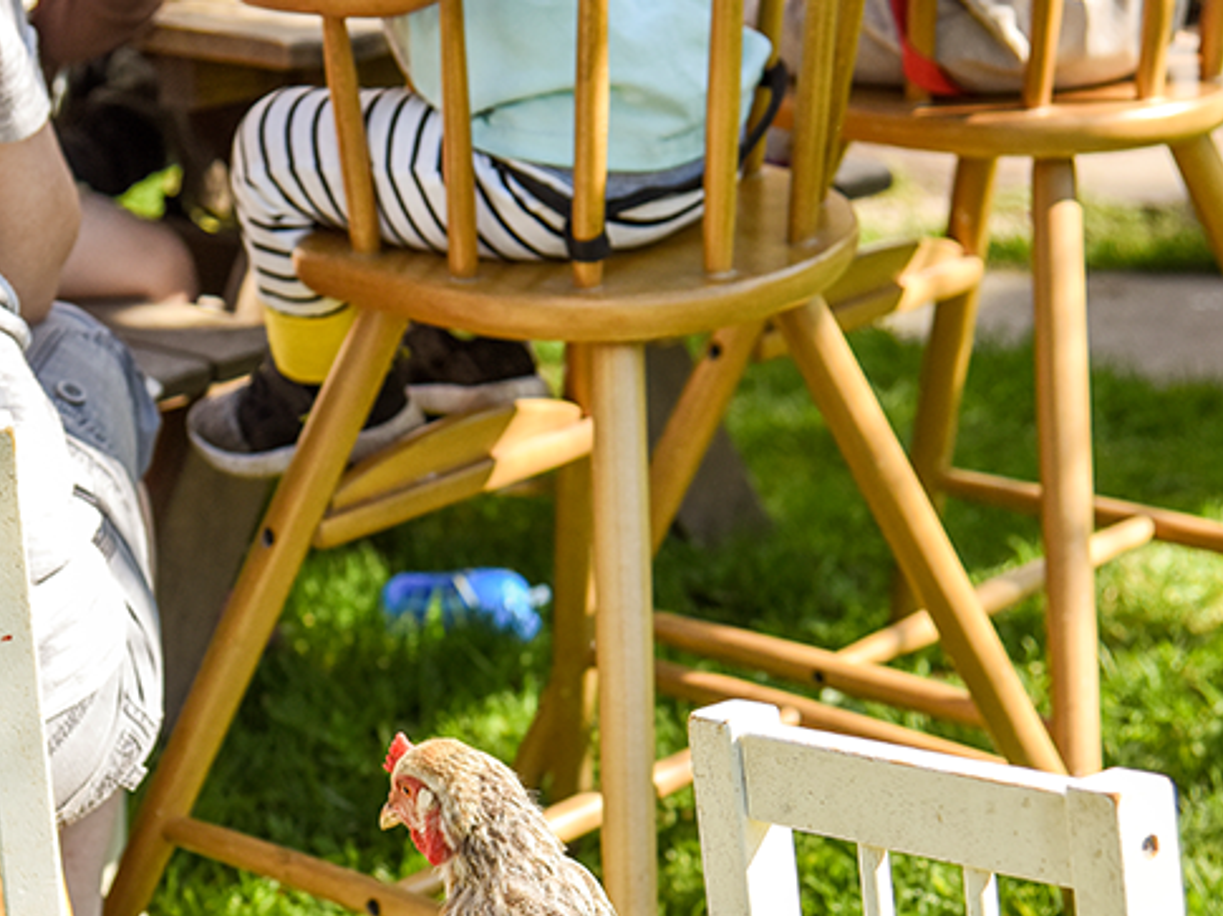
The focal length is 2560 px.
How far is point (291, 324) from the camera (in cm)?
186.1
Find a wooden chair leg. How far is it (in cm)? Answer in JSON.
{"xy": [250, 619], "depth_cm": 177.8}
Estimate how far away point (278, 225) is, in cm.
179.2
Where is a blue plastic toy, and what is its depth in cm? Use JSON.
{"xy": [467, 596], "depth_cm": 252.5}
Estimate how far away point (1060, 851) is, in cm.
109.4
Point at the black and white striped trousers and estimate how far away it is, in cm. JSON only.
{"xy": [409, 193], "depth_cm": 167.4}
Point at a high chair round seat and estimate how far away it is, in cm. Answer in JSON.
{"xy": [624, 288], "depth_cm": 161.0}
